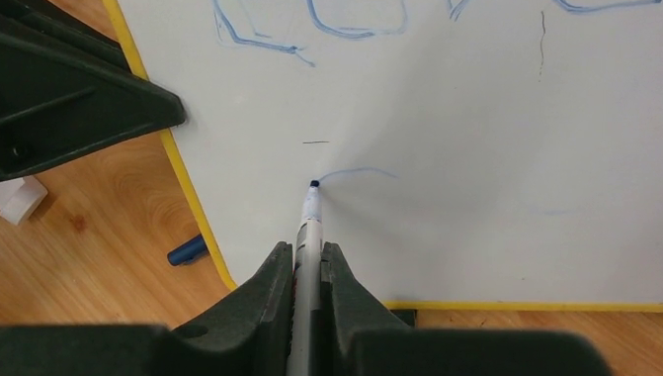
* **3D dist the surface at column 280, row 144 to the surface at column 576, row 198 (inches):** 5.0
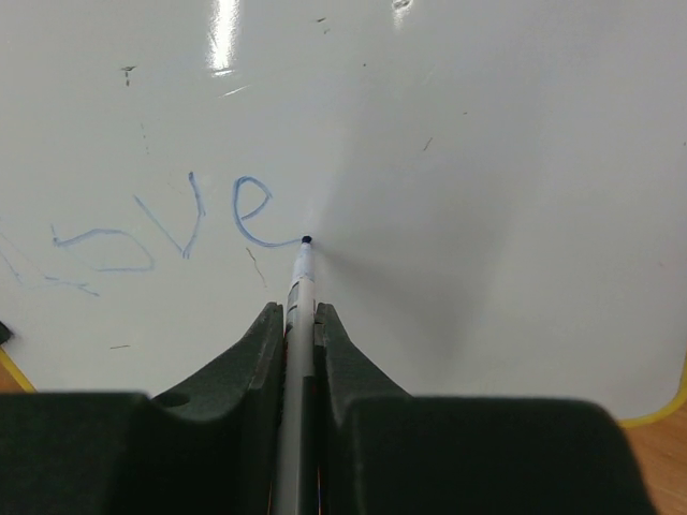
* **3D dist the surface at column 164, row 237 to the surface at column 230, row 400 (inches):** 5.5
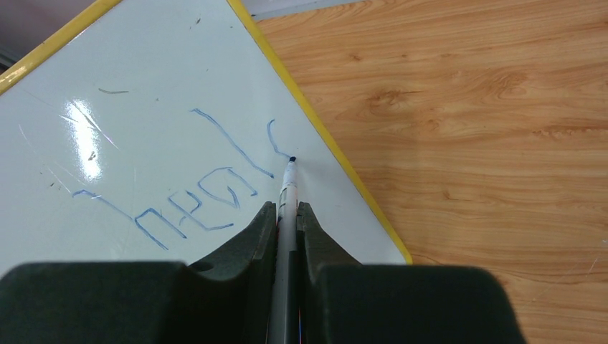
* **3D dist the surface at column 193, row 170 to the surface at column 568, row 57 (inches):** 14.1
